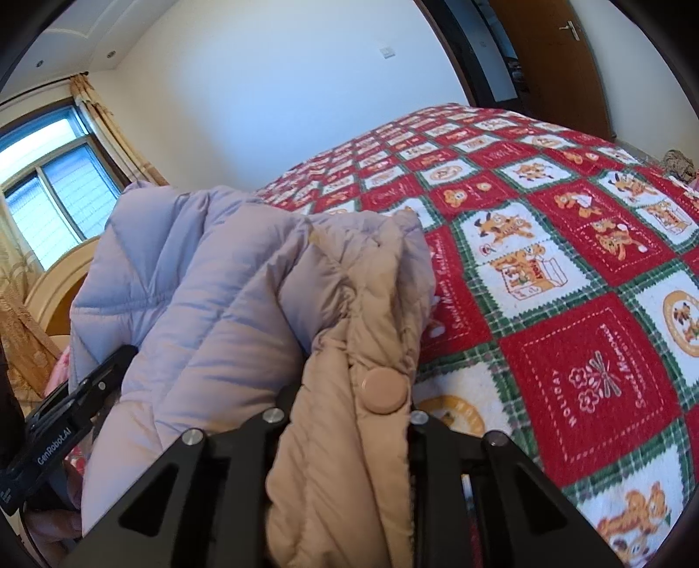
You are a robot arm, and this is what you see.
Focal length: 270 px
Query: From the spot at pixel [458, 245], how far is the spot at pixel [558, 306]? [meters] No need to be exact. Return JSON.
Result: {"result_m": 0.11}
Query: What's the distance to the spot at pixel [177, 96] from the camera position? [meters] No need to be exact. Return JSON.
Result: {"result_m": 1.41}
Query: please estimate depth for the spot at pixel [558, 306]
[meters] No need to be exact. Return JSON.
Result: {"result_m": 0.13}
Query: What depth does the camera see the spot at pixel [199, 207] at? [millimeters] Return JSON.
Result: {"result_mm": 138}
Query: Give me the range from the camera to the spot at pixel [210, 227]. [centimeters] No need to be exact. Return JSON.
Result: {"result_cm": 13}
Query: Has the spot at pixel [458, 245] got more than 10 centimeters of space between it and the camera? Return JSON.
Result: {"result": true}
